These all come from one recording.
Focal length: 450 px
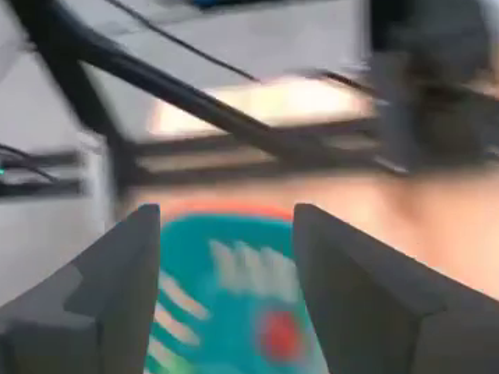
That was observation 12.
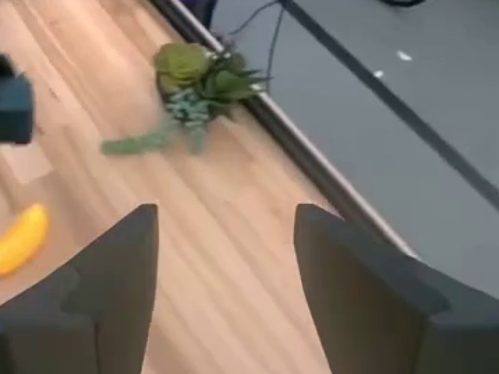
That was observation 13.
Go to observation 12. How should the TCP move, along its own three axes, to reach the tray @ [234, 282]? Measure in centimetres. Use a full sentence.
The arm brings its fingertips to the tray @ [234, 282] by translating the gripper 3.2cm right, 22.4cm down and 26.1cm forward.
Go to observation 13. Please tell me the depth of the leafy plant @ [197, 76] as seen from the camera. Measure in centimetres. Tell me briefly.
The camera is separated from the leafy plant @ [197, 76] by 52.6cm.
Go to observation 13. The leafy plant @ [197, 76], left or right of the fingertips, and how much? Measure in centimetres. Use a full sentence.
The horizontal offset in the image from the tool tip to the leafy plant @ [197, 76] is 0.3cm left.
